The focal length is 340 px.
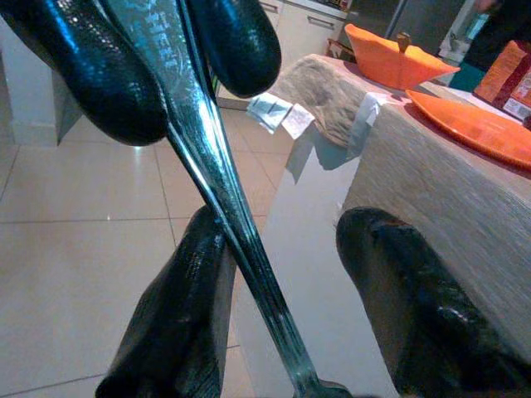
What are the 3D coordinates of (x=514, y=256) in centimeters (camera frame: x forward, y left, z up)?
(30.0, -22.3, -5.5)

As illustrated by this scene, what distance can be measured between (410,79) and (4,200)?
48.49 inches

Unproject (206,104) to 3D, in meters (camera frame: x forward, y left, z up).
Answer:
(0.081, 0.014, 0.022)

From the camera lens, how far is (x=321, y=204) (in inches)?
23.75

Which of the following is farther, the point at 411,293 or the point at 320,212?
the point at 320,212

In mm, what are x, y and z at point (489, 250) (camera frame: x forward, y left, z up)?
(321, -214, -52)

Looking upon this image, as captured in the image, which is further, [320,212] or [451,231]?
[320,212]

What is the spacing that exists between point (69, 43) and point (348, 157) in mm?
505

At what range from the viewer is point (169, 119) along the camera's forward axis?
7.9 centimetres

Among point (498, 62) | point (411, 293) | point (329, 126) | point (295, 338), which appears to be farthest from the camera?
point (498, 62)

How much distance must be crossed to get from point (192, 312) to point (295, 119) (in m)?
0.59

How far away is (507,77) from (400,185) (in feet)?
1.62

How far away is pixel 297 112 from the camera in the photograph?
0.63 m

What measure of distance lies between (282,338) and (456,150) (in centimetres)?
34.9

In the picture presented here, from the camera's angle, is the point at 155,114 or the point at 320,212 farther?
the point at 320,212

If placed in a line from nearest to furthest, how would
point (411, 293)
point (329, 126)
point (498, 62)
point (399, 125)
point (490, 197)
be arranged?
point (411, 293) → point (490, 197) → point (399, 125) → point (329, 126) → point (498, 62)

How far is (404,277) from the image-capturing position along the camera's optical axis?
0.219 ft

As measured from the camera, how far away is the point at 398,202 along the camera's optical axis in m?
0.43

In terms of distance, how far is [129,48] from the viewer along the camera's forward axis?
73 mm

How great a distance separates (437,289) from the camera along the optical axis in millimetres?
61

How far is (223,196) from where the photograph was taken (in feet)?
0.26

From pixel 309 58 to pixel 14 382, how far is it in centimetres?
91.1

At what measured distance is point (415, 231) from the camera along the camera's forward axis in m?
0.08
